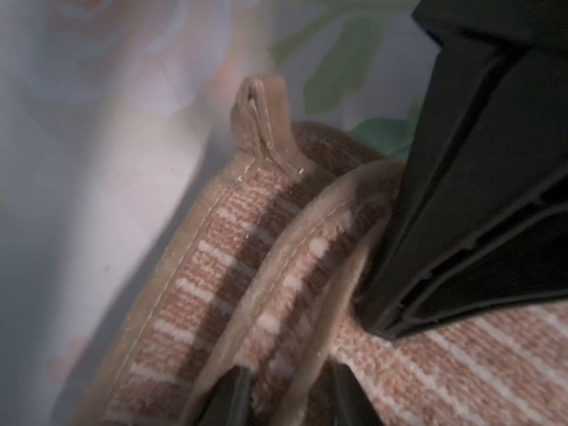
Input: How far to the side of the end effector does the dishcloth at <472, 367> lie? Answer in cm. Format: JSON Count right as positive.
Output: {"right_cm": 5.5}
